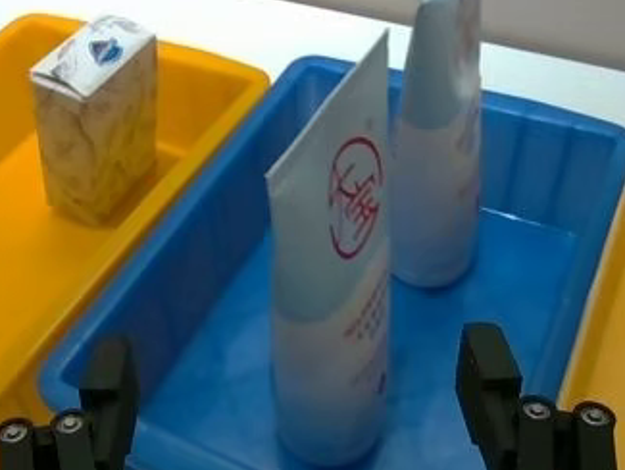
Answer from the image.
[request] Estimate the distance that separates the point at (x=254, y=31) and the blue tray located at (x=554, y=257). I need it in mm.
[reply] 292 mm
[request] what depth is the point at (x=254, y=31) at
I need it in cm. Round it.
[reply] 57 cm
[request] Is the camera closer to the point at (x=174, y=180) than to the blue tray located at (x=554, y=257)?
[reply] yes
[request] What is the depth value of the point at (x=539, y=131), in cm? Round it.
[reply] 37 cm
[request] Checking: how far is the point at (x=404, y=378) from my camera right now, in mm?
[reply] 352 mm
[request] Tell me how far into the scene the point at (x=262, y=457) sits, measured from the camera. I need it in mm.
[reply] 327 mm
